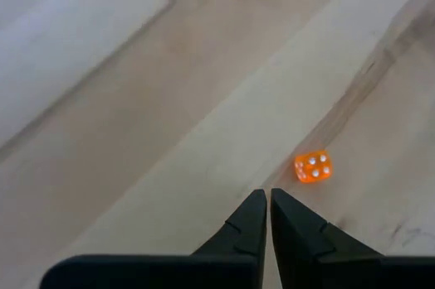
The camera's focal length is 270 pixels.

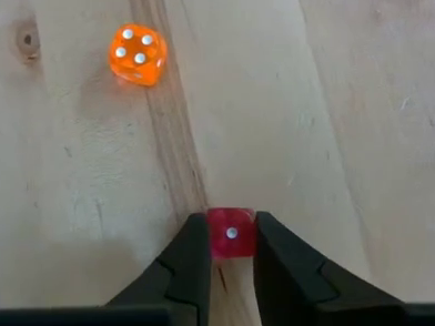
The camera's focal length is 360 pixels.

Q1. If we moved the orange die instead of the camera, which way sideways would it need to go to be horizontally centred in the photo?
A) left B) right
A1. B)

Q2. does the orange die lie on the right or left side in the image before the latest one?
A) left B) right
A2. B)

